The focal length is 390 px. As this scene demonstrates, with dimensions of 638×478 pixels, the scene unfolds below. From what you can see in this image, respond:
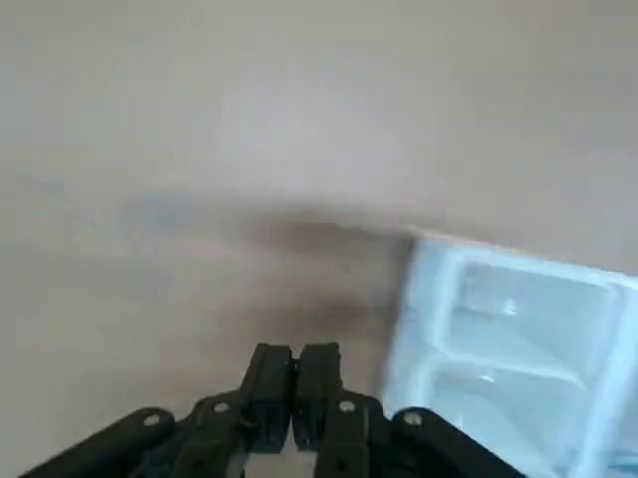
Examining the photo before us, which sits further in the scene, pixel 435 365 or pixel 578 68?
pixel 578 68

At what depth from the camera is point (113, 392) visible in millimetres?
313

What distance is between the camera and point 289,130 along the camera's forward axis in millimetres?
285

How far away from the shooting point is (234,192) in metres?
0.291

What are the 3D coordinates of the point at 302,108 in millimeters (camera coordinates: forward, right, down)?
(283, -14, -99)

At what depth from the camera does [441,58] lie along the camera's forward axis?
0.278 meters

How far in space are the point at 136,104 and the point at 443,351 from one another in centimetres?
26.9

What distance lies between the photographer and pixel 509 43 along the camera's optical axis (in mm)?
277

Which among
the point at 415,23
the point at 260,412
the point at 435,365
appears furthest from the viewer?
the point at 415,23

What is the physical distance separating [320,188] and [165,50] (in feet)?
0.490

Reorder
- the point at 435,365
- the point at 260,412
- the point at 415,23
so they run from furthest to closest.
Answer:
1. the point at 415,23
2. the point at 435,365
3. the point at 260,412

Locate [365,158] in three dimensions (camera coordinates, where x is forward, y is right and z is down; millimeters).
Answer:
(289, 32, -63)

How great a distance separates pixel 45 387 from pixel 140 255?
0.139 metres

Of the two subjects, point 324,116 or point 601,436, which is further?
point 324,116

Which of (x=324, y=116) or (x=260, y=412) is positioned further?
(x=324, y=116)

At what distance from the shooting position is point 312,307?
305mm

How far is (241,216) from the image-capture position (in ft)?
0.965

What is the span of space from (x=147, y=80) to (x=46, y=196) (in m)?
0.118

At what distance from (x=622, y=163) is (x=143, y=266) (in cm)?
37.6

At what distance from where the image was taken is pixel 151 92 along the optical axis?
0.280m

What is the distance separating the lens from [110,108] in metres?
0.281

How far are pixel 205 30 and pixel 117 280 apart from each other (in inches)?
7.84

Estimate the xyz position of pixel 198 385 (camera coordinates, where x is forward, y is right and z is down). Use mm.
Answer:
(313, -100, 117)
